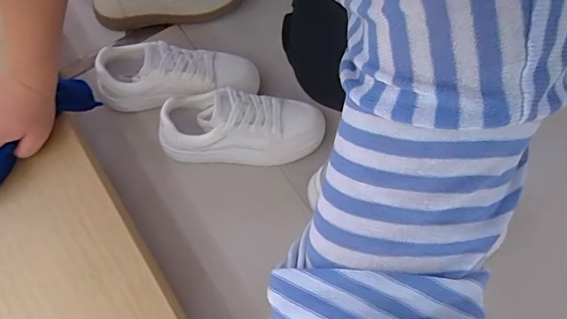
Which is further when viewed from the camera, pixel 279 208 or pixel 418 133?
pixel 279 208

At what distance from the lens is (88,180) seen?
54.5cm

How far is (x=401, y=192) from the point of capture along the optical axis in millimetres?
192

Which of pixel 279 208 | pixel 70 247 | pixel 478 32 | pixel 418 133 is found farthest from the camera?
pixel 279 208

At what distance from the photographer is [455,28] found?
0.17m

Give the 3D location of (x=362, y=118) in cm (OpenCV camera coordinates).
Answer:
(3.5, -1.8, 20.1)

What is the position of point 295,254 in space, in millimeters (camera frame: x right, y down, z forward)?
(6, 50, 238)

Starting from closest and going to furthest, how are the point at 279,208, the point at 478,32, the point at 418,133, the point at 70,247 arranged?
the point at 478,32, the point at 418,133, the point at 70,247, the point at 279,208

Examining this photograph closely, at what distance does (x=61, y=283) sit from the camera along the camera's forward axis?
502mm

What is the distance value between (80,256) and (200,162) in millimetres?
210

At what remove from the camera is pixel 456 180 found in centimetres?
18.6

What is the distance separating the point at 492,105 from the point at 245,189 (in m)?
0.49

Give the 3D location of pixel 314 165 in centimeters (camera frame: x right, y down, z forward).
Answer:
(4.5, 0.8, 65.3)

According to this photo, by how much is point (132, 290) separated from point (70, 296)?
6.8 centimetres

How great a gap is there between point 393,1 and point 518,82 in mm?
56

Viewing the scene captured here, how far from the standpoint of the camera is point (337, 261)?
20.4 centimetres

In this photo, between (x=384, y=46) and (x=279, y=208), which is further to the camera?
(x=279, y=208)

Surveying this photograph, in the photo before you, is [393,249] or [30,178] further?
[30,178]

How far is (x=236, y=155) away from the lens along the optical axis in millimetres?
639

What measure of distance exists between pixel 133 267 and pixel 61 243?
0.289 feet

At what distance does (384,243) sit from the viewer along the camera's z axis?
0.638ft

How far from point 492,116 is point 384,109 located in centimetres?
4.1

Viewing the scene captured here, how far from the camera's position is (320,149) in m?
0.66
